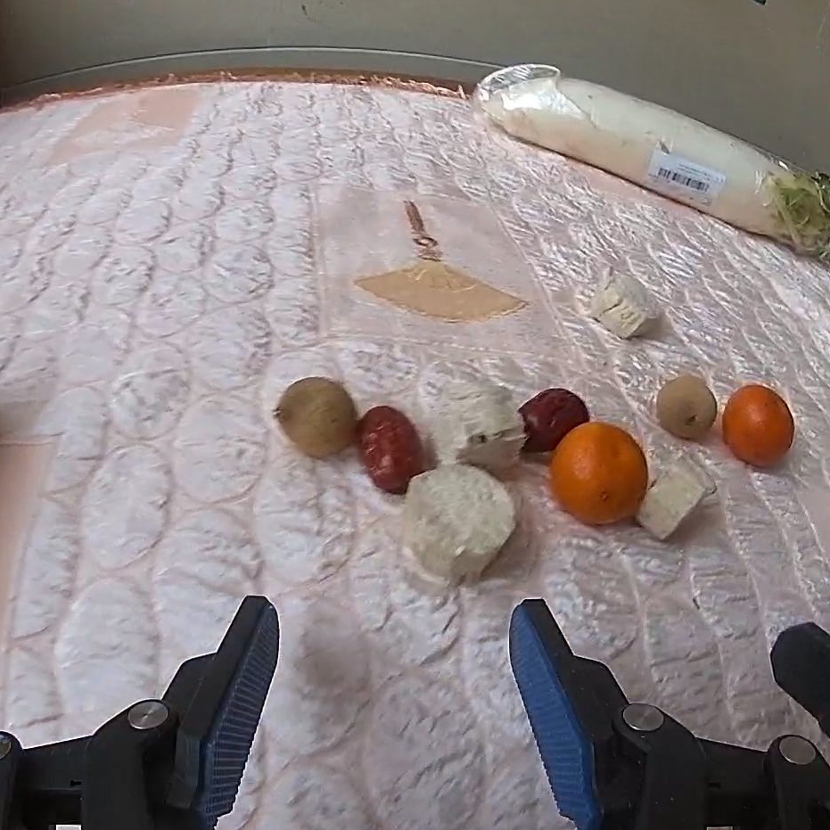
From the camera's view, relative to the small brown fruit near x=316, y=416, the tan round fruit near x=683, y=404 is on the right.
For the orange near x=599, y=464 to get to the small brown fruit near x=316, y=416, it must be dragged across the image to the left.
